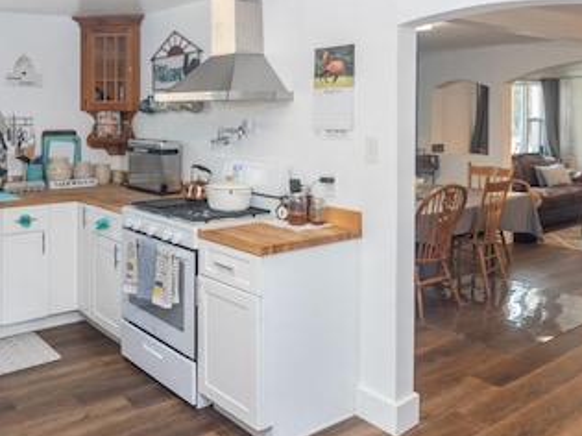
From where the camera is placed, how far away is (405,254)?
3109mm

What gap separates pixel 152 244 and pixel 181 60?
1508 millimetres

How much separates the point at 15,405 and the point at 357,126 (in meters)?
2.24

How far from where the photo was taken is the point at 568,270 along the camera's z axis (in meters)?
6.45

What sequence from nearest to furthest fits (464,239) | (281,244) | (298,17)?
(281,244) < (298,17) < (464,239)

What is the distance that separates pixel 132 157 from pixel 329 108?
78.1 inches

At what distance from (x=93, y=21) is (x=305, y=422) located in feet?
10.8

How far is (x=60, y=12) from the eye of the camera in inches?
177

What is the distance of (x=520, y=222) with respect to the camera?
7059 mm

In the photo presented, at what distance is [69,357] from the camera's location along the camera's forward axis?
3863mm

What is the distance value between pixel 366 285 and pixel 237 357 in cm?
74

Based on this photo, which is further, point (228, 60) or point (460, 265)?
point (460, 265)

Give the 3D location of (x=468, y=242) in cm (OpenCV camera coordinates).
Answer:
(153, 22, 580)

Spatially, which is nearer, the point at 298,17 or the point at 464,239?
the point at 298,17

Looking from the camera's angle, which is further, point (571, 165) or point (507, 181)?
point (571, 165)

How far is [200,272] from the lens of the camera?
3.16 metres

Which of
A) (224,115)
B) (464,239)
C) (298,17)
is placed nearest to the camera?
(298,17)

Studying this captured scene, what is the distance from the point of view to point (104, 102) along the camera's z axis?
477cm

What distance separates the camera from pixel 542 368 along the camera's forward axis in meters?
3.96

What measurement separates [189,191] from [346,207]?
1.21 metres

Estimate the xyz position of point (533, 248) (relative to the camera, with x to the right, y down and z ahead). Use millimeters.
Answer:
(2705, 340, 7561)

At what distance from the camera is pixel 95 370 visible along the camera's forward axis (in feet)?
12.1

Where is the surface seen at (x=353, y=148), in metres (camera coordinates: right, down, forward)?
(0.30, -0.34, 3.20)
